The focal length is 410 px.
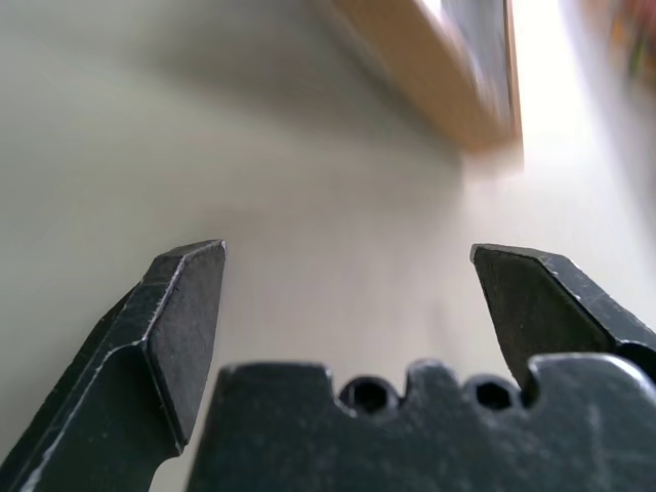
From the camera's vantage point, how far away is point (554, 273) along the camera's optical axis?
0.072 meters

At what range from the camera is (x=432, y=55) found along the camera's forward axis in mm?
122

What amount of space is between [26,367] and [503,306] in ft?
0.318

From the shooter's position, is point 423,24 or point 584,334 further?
point 423,24

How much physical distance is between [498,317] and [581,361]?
1.67 inches

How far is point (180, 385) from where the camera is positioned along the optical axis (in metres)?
0.070

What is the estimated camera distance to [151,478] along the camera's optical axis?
0.064 metres

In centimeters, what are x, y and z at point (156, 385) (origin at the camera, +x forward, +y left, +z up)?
(6.3, 2.6, -2.2)

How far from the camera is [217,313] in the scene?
0.092 meters

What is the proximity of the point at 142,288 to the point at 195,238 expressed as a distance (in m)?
0.030

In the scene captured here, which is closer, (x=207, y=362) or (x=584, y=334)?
(x=584, y=334)

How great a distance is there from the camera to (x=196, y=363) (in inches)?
3.07

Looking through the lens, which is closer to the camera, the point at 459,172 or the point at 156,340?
the point at 156,340

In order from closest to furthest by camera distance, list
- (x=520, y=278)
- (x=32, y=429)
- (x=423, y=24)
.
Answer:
(x=32, y=429), (x=520, y=278), (x=423, y=24)

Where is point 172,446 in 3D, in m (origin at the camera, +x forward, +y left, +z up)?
(0.070, 0.026, -0.035)

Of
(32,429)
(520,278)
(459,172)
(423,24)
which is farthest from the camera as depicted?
(459,172)

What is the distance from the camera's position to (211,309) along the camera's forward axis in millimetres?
89

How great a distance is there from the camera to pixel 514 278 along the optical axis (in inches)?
3.34

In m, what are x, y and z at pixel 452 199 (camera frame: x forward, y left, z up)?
(0.162, -0.052, 0.019)

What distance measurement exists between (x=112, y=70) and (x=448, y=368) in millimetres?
105

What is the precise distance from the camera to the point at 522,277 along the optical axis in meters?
0.081

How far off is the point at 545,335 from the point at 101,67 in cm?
11.8

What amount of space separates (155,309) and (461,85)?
0.380ft
